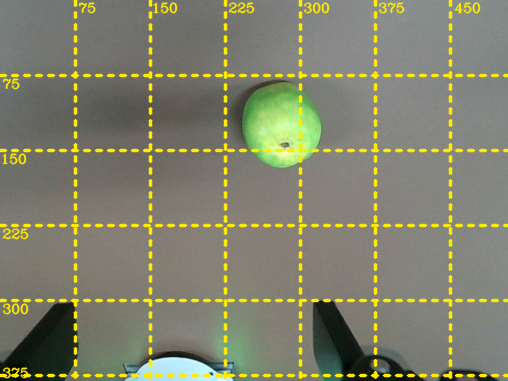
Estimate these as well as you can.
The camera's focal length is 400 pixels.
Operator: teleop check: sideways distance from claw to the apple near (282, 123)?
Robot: 6.9 cm right.
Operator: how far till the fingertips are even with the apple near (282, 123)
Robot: I'd say 21.6 cm.
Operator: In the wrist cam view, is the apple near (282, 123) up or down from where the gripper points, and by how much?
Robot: Shift 7.1 cm up to line up.
